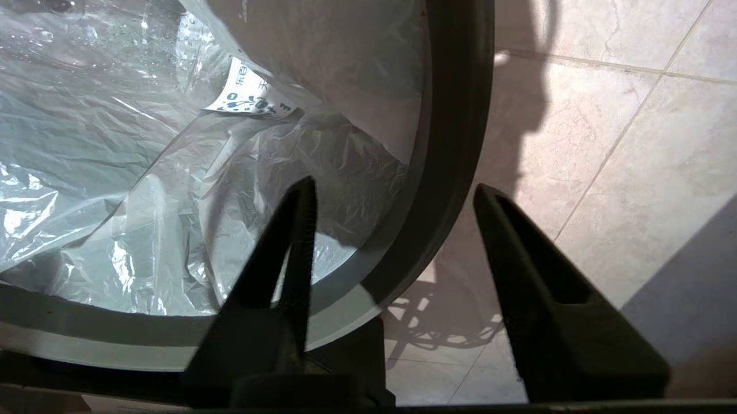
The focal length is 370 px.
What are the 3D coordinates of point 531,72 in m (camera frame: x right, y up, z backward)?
(0.157, 0.132, -0.364)

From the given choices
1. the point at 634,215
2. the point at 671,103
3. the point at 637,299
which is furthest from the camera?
the point at 637,299

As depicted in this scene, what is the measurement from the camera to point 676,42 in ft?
1.109

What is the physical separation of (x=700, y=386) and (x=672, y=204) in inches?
21.45

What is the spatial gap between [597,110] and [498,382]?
60.9 centimetres

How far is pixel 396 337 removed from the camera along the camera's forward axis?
26.95 inches

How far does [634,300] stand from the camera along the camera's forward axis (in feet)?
1.940

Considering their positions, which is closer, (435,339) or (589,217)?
(589,217)

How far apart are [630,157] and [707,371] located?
59.4cm

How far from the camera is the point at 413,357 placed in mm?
732

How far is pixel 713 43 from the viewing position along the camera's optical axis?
1.110 ft

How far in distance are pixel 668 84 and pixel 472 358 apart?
554 mm

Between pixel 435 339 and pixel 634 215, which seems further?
pixel 435 339

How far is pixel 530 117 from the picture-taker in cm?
39.5

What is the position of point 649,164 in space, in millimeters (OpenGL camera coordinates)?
(319, 50, -425)

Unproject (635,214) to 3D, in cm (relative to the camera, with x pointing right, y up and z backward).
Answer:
(33.8, -0.8, -47.4)

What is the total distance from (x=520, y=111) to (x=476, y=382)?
614 millimetres

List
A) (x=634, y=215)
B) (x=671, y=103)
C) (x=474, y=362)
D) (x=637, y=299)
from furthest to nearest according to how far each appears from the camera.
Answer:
(x=474, y=362)
(x=637, y=299)
(x=634, y=215)
(x=671, y=103)

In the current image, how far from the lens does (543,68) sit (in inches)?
14.19

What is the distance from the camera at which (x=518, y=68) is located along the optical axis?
36.1 cm

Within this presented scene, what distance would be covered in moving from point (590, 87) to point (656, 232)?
0.254 m

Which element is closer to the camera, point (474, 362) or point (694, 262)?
point (694, 262)

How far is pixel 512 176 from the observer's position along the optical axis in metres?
0.445
